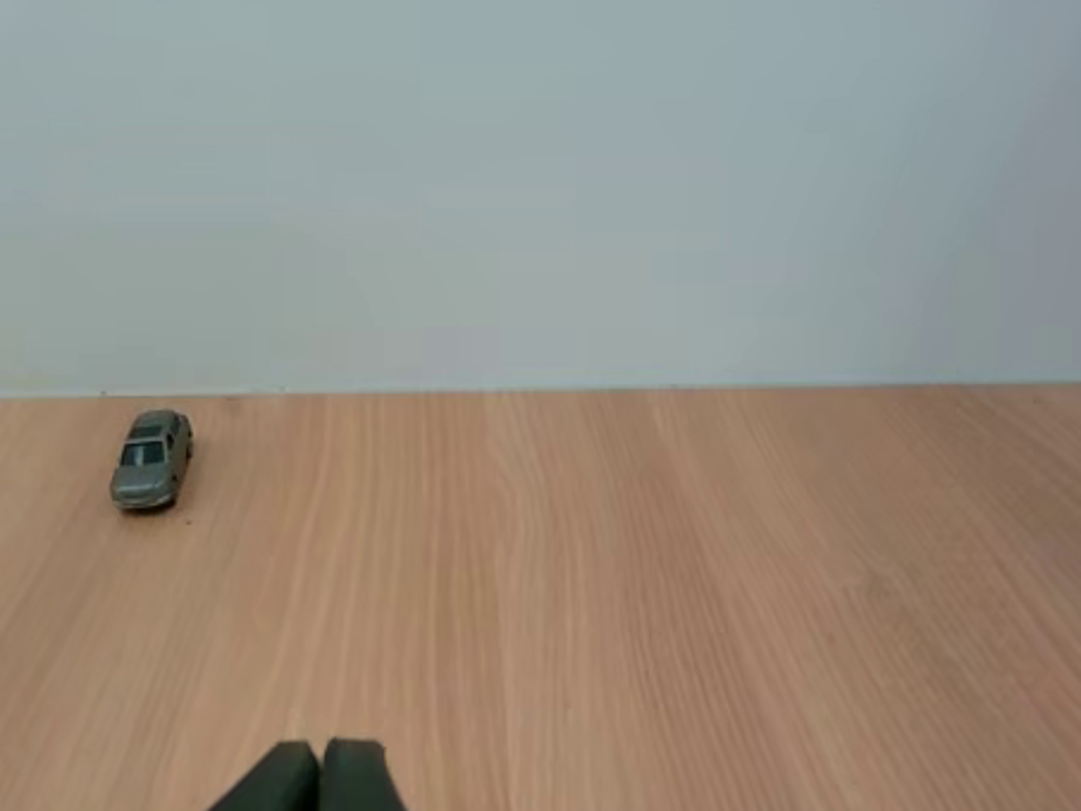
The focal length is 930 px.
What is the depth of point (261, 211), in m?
0.44
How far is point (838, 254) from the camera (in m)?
0.45
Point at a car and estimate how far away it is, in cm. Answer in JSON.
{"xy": [161, 444], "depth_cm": 40.8}
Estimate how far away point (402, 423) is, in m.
0.46
